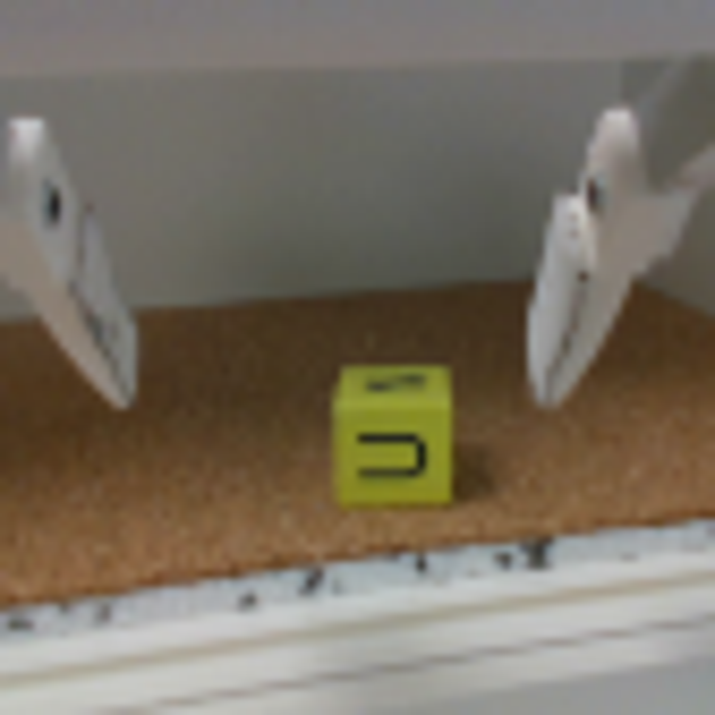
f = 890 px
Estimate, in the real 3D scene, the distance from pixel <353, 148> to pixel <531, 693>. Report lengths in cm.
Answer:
38.5 cm
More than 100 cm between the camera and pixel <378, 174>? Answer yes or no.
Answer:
No
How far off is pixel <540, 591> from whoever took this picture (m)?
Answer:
0.247 m
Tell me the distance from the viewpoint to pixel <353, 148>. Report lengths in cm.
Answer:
53.3 cm
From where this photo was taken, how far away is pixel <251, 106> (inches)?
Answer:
20.3 in
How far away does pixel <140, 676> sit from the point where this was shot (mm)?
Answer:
220 mm
